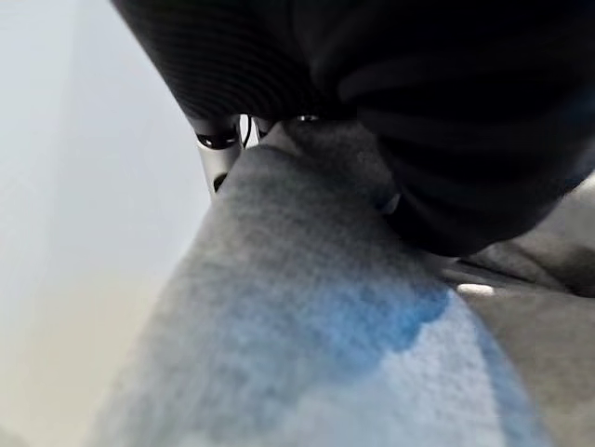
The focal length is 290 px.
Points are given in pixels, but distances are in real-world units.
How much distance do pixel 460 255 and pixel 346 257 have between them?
38 millimetres

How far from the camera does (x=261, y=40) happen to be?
64 mm

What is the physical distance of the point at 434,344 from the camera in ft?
0.237

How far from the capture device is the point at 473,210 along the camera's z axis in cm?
6.8

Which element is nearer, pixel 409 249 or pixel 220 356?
pixel 220 356

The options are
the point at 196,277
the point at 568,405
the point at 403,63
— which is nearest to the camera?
the point at 403,63

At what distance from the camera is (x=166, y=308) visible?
6.7 centimetres

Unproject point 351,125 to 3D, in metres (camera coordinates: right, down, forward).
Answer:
(0.014, -0.034, 0.087)

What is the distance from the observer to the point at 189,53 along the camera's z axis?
0.225ft

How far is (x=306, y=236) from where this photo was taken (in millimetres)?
77

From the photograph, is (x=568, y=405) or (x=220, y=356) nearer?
(x=220, y=356)

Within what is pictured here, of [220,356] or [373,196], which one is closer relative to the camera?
[220,356]

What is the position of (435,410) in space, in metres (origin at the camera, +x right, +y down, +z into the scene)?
(0.027, 0.035, 0.061)

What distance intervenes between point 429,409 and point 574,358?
0.121m

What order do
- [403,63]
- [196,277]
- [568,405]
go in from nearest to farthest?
1. [403,63]
2. [196,277]
3. [568,405]

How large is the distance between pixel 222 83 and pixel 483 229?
0.253ft

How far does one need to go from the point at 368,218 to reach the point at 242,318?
0.160 feet

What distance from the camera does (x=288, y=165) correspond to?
89 millimetres

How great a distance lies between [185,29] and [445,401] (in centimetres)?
9.8

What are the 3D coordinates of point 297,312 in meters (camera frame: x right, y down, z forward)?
(-0.001, 0.016, 0.064)

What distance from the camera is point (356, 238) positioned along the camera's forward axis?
0.269 ft

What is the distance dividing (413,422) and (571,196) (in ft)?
0.599

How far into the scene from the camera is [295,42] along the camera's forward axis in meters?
0.062
